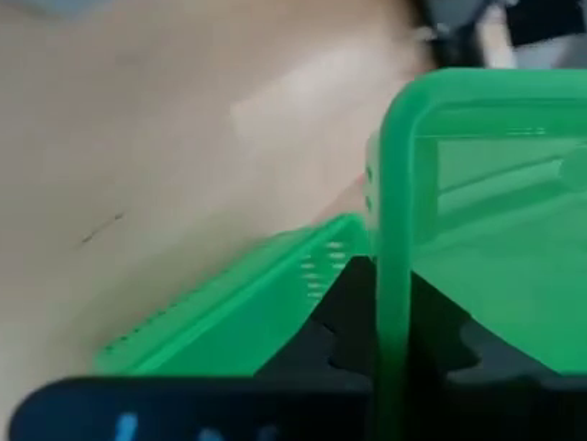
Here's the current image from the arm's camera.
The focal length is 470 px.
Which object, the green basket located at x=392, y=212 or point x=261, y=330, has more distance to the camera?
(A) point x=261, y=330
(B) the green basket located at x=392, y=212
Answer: (A)
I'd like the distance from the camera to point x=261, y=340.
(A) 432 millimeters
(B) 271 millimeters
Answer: (B)
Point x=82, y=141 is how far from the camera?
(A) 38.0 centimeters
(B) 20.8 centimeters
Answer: (B)
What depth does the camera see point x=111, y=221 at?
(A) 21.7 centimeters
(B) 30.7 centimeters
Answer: (A)
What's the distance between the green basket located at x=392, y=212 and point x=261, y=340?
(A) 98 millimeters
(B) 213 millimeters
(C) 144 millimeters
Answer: (B)
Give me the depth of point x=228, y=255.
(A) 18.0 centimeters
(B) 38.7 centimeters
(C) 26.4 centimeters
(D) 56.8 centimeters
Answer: (C)
